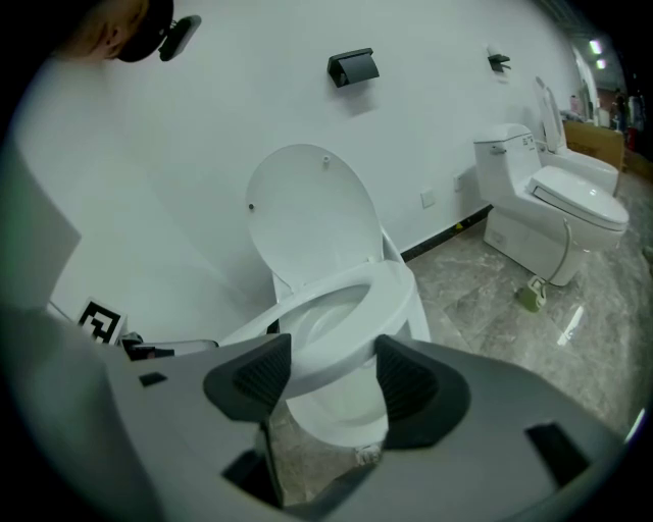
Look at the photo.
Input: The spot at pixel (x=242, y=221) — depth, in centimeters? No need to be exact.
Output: 69 cm
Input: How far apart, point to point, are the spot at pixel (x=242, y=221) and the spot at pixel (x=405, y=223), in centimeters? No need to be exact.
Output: 86 cm
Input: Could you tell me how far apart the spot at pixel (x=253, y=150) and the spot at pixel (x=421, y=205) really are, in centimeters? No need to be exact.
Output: 87 cm
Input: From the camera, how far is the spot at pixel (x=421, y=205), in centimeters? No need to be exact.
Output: 76 cm
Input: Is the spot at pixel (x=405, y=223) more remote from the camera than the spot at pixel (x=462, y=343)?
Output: Yes
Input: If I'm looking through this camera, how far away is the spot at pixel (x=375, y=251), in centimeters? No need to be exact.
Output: 42 cm
